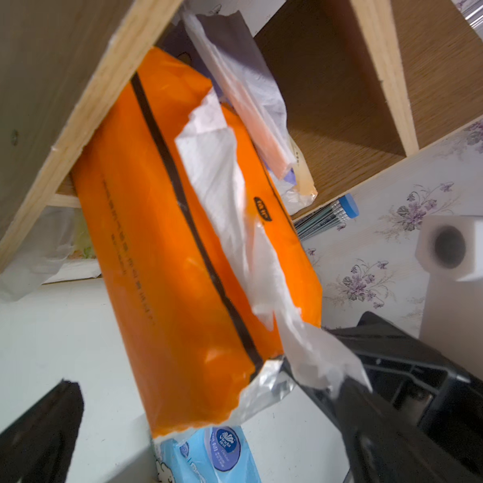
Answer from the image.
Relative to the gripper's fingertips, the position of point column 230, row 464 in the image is lower.
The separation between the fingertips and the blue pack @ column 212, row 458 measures 26.5 centimetres.
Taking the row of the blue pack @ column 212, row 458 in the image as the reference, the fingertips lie above it.
